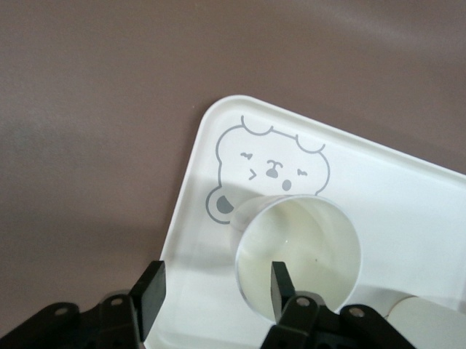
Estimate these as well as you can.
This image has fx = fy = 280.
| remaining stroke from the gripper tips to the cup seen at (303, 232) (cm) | 5.9 |
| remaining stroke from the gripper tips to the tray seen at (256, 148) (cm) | 7.5 |
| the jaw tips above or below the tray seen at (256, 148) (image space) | below |
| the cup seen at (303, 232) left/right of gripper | right |
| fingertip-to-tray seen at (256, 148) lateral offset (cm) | 2.8 to the right |
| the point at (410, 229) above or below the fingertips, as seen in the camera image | above |
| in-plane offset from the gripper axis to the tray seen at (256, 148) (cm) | 2.8 to the right / 8.0 up |
